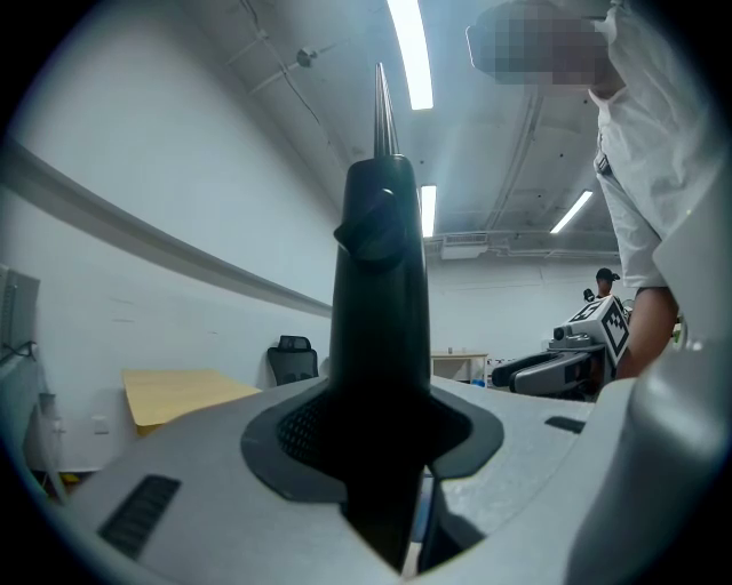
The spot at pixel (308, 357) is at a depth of 175 centimeters.
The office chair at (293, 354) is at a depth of 163 centimeters.
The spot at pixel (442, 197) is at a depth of 280 centimeters.
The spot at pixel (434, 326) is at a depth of 384 centimeters.
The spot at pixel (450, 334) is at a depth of 369 centimeters.
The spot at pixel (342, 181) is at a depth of 231 centimeters.
